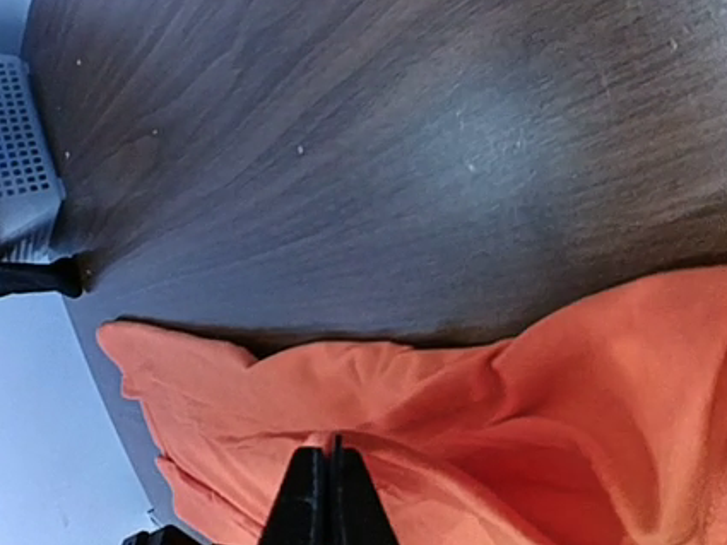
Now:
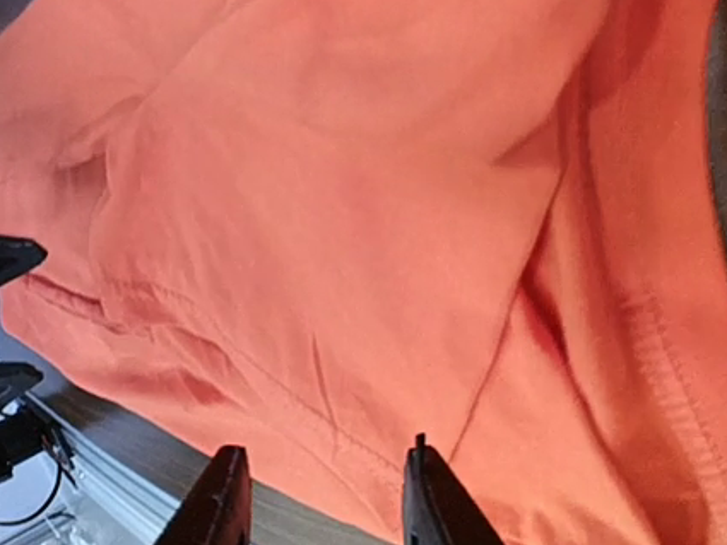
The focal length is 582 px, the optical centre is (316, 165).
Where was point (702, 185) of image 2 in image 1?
out of view
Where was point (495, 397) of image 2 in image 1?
out of view
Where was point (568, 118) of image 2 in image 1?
out of view
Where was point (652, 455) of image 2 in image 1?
out of view
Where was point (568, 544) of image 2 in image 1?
out of view
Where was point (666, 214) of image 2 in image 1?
out of view
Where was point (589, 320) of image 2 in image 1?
out of view
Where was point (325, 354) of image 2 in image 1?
out of view
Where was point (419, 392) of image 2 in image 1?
out of view
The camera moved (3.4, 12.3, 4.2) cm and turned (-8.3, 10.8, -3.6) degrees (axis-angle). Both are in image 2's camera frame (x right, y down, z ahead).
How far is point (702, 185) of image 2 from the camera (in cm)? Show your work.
In image 1: out of view, so can't triangulate
Depth ≈ 9.5 cm
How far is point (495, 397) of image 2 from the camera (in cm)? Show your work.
In image 1: out of view, so can't triangulate
Depth ≈ 13.2 cm
